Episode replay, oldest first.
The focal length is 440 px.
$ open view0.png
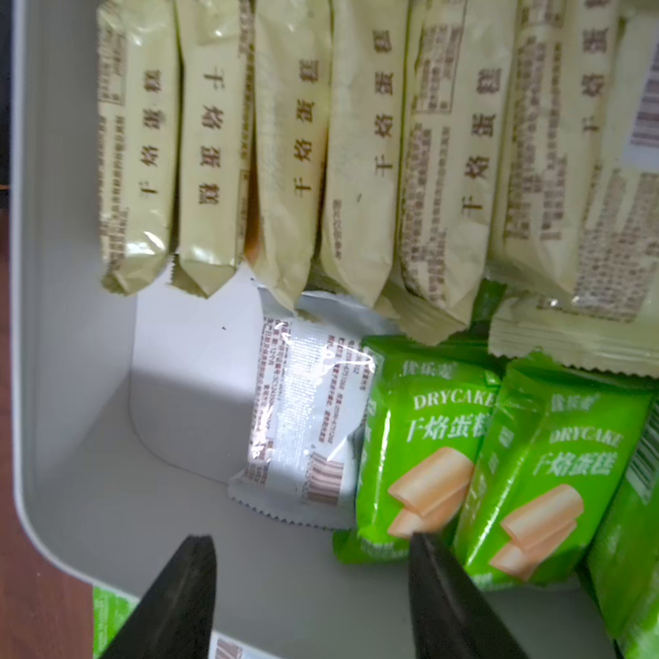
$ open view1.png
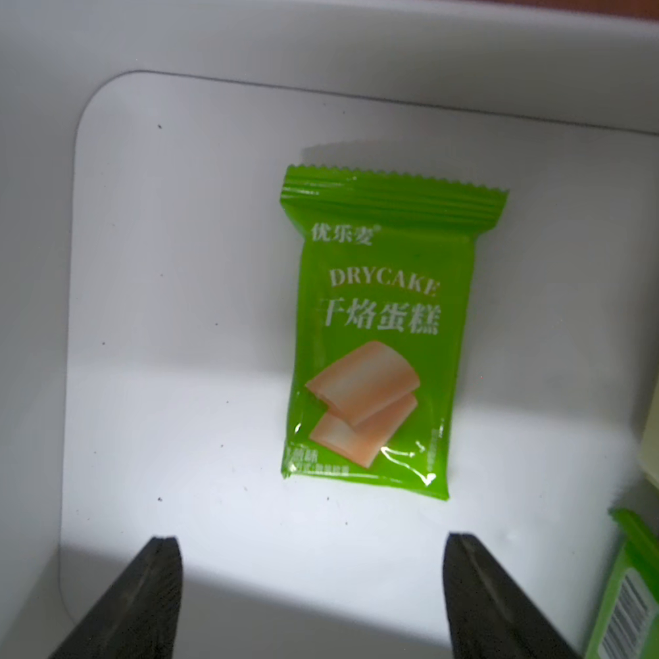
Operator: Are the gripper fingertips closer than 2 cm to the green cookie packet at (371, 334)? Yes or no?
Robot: No
